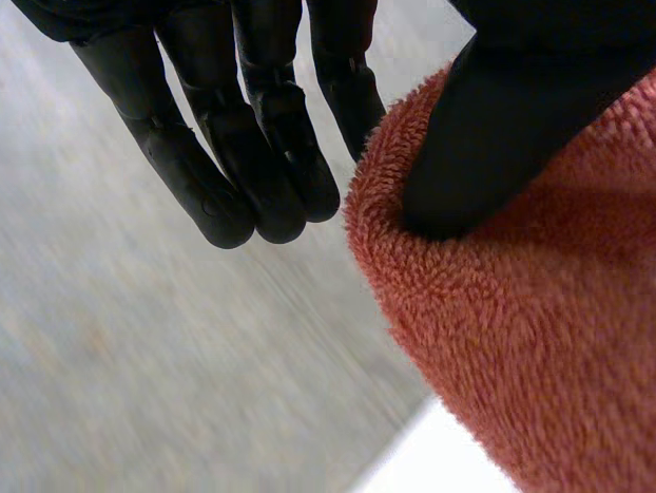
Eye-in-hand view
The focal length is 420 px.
point-to-point distance the point at (214, 382)–the point at (206, 338) (inches): 2.4
point-to-point distance the point at (340, 333)–the point at (153, 404) (inches): 11.1
point-to-point distance the point at (134, 257)–the point at (331, 127) (inches): 15.0
distance from camera to the point at (123, 215) (inches): 22.3
shallower of the point at (340, 333) and the point at (153, 404): point at (153, 404)
viewer distance to the point at (134, 257) (inches): 22.1
the point at (214, 382) distance from lens (inches): 22.3
the point at (331, 127) camera distance (inches): 28.1
